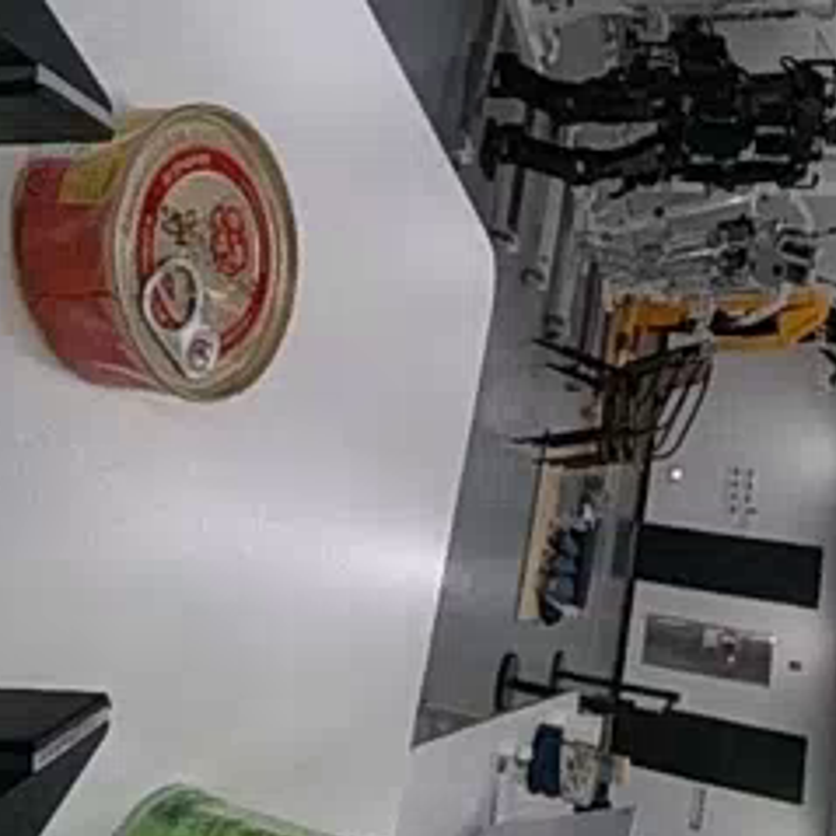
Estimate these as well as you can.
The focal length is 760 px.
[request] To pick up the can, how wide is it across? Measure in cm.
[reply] approx. 7.9 centimeters
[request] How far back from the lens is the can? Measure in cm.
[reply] approx. 18.6 centimeters
